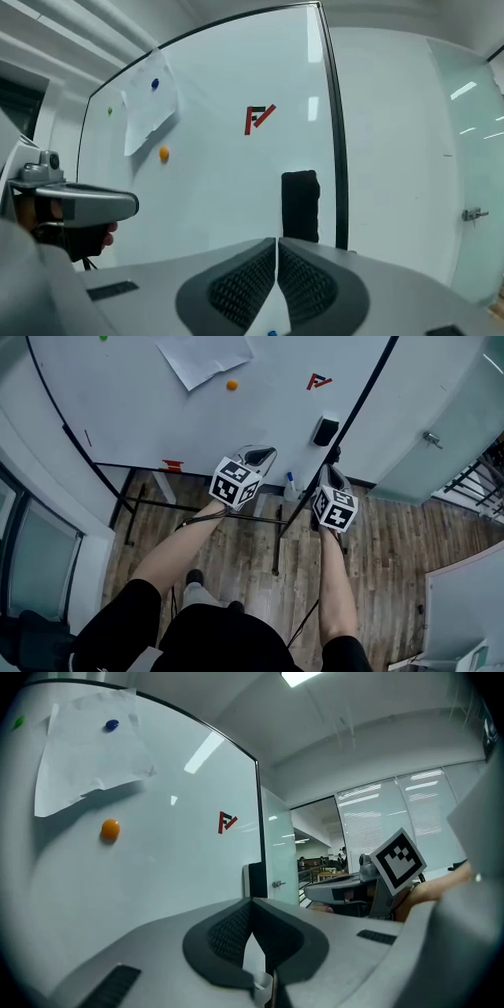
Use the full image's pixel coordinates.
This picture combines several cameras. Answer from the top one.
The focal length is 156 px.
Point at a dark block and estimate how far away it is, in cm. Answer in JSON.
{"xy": [299, 207], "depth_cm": 24.7}
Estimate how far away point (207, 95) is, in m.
0.316
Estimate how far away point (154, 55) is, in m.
0.364
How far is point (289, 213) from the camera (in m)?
0.249
